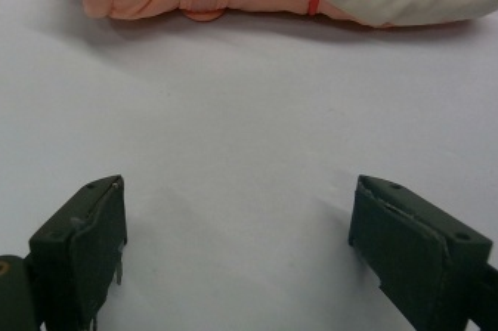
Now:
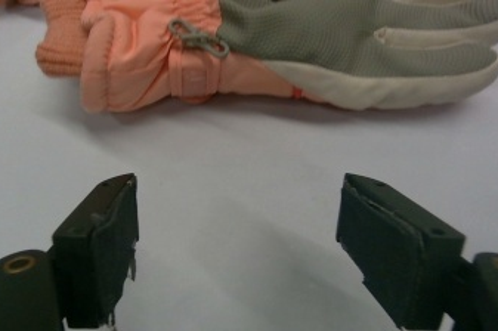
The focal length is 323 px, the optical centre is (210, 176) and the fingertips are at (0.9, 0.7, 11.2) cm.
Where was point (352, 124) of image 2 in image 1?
[369, 44]
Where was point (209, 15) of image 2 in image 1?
out of view
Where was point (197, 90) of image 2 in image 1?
[207, 3]
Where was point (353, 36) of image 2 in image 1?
out of view
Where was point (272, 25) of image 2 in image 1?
out of view
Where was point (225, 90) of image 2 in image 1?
[236, 5]
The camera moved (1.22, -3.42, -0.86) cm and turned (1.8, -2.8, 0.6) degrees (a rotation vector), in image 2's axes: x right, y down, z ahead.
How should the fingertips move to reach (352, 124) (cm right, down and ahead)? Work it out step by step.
Match in image 1: (369, 44)
Lens distortion: small
With the camera's turn undone = (369, 44) rotated by (-1.8, 2.8, -0.6) degrees = (386, 51)
Parallax in y = 51 − 124 = -73 px
Pixels from centre = 51 − 176 = -125 px
Depth = (focal length × move down − pixels from centre × move ahead) ÷ parallax = (323 × (-3.42) − (-125) × (-0.86)) ÷ (-73) = (-1104.66 − 107.5) ÷ (-73) = -1212.16 ÷ (-73) = 16.6 cm
Right of the camera = (x − centre x) × depth ÷ focal length = (352 − 210) × 16.6 ÷ 323 = 7.3 cm
Down from the camera = (y − centre y) × depth ÷ focal length = (124 − 176) × 16.6 ÷ 323 = -2.7 cm
From the fingertips = (right, down, depth) − fingertips = (7.3, -2.7, 16.6) − (0.9, 0.7, 11.2) = (6.4, -3.4, 5.4) cm
Between the fingers? no
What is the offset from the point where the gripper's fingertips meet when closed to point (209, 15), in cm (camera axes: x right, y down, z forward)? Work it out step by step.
Match in image 1: out of view, so can't triangulate
Estimated depth ≈ 13.4 cm
Right of the camera = (x − centre x) × depth ÷ focal length = (209 − 210) × 13.4 ÷ 323 = 0.0 cm
Down from the camera = (y − centre y) × depth ÷ focal length = (15 − 176) × 13.4 ÷ 323 = -6.7 cm
From the fingertips = (right, down, depth) − fingertips = (0.0, -6.7, 13.4) − (0.9, 0.7, 11.2) = (-0.9, -7.4, 2.2) cm
Between the fingers? no
